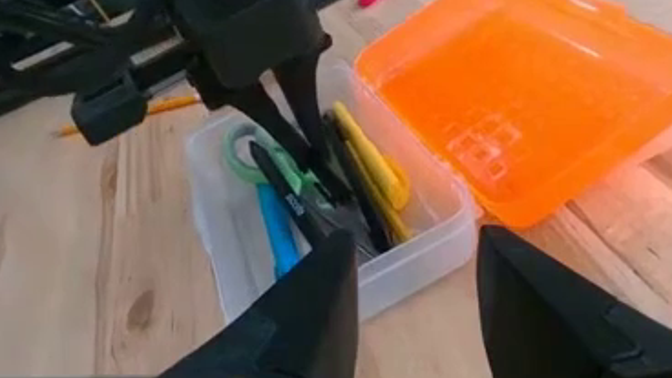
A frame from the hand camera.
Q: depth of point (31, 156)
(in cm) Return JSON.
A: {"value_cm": 59.2}
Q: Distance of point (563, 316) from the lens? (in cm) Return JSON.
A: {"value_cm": 6.8}
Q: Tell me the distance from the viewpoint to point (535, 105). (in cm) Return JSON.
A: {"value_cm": 36.3}
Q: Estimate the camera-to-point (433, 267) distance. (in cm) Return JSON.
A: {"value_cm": 28.6}
